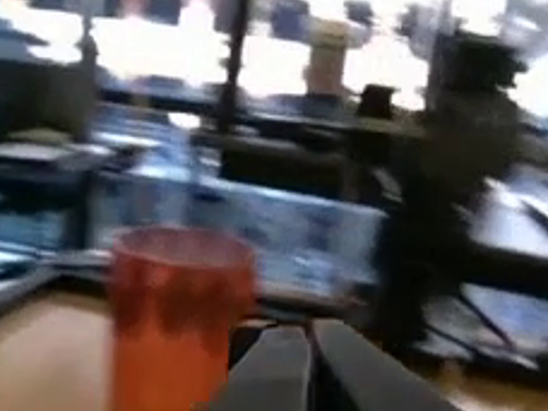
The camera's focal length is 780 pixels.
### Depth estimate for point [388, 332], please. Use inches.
Roughly 31.2in.

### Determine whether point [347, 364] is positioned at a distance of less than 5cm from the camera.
no

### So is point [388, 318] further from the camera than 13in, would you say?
yes

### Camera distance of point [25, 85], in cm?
That's 283.5cm.

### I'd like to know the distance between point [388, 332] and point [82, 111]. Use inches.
My estimate is 89.5in.

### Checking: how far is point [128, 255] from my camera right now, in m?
Estimated at 0.439m.

